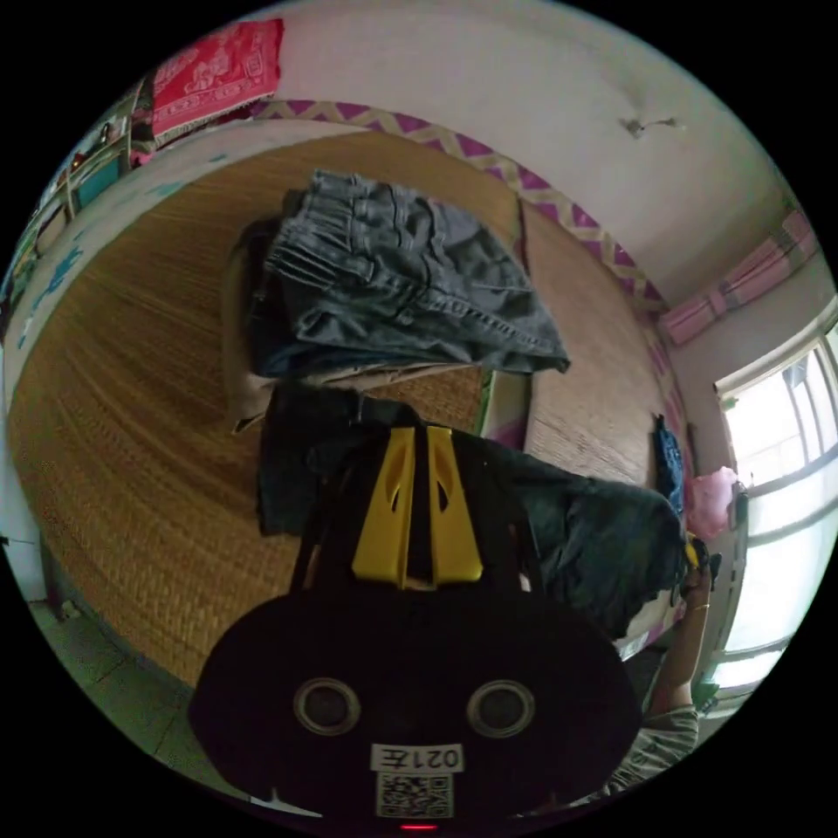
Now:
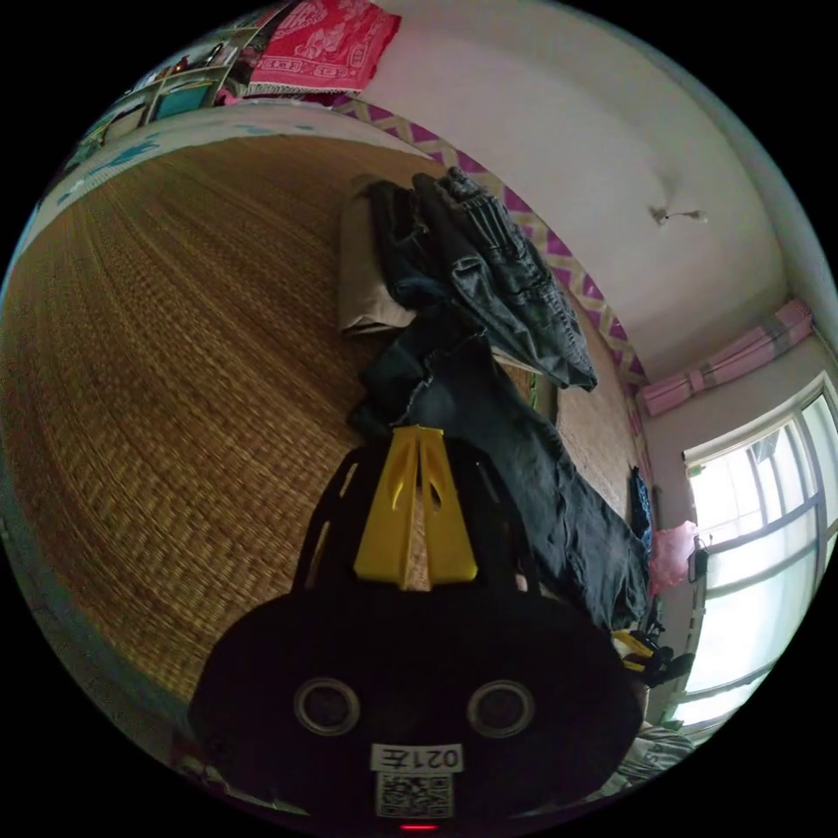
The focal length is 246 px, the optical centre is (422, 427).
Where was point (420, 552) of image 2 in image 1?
hidden
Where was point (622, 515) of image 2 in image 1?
[641, 481]
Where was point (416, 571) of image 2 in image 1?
hidden
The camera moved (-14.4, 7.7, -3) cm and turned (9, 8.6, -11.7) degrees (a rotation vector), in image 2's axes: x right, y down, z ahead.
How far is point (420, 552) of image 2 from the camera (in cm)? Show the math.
In image 1: hidden, so can't triangulate
Depth ≈ 19.7 cm
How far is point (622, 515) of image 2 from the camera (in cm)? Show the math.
In image 1: (641, 481)
Lens distortion: too large to triangulate
Depth ≈ 59.8 cm
